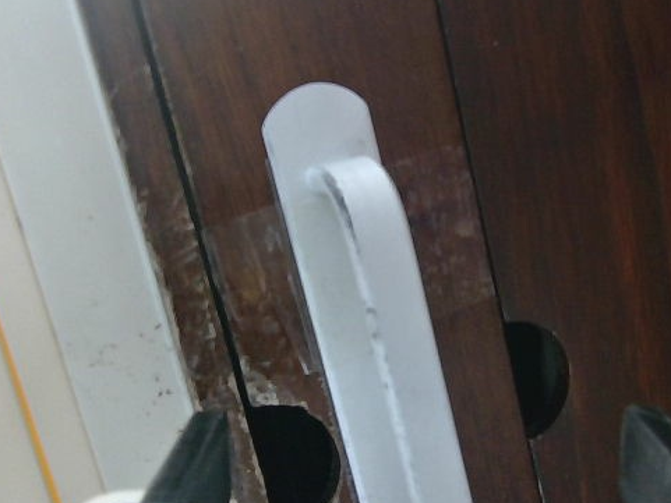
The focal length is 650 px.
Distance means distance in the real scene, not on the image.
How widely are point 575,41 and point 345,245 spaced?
9.7cm

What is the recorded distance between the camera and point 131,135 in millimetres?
168

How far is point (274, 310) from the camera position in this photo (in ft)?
0.586

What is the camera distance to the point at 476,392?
0.196m

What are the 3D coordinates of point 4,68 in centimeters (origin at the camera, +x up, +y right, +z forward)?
(4.5, -8.0, 16.4)

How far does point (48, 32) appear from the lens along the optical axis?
16.5 cm

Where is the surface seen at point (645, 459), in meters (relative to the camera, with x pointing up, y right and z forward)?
(-0.040, 0.059, 0.121)

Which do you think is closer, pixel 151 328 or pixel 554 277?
pixel 151 328

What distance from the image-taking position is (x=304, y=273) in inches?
6.89

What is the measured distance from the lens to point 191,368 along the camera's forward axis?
0.174m

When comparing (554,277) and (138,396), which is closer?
(138,396)

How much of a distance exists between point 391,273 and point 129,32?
0.089m

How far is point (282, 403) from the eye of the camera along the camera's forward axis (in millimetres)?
181

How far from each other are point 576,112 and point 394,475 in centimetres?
12.1

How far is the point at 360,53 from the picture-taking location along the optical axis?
179 millimetres

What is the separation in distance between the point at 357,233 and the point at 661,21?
13.1cm

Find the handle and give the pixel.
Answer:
(366,337)

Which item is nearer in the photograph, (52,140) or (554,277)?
(52,140)
